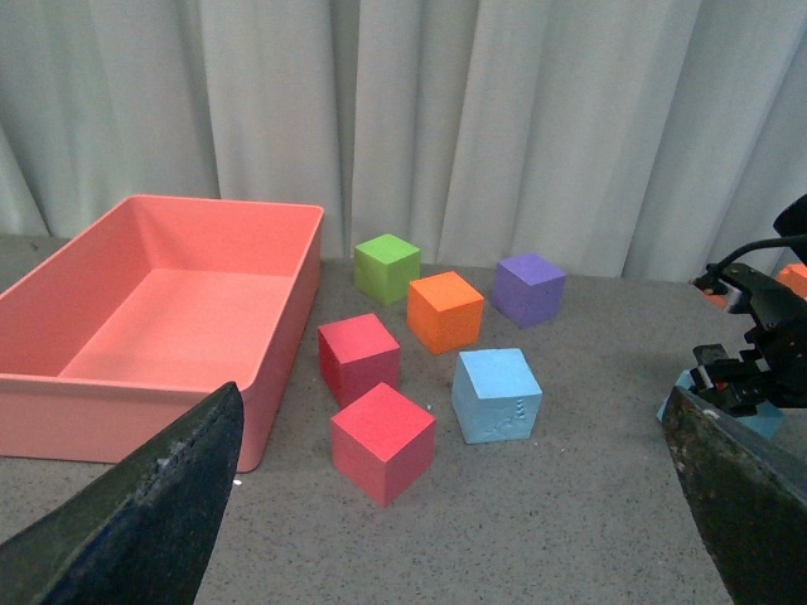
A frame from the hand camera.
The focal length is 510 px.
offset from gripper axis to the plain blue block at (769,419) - 288 millimeters right / 212 millimeters down
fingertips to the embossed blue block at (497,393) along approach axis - 251 millimeters
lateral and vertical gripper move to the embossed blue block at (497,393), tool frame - 70 millimeters right / 205 millimeters down
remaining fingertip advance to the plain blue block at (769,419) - 227 millimeters
